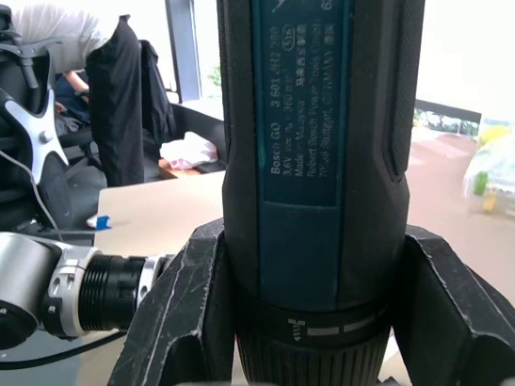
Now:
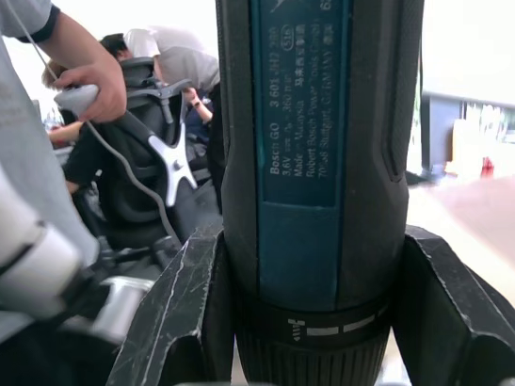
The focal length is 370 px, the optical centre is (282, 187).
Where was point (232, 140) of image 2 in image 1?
on the gripper
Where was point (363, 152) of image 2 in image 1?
on the gripper
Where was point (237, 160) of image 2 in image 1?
on the gripper
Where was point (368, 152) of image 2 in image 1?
on the gripper
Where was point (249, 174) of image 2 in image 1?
on the gripper
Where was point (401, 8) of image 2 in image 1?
on the gripper
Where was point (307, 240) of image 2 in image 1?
moved
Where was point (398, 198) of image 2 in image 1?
on the gripper
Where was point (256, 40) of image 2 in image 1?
on the gripper
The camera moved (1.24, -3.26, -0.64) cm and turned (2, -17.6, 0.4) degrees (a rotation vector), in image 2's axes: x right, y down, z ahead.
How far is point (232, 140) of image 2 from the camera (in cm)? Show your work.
Same point in image 1: it moves with the camera, so can't triangulate
Depth by eye ≈ 6.5 cm
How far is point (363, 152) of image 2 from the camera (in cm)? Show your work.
Same point in image 1: it moves with the camera, so can't triangulate
Depth by eye ≈ 6.0 cm
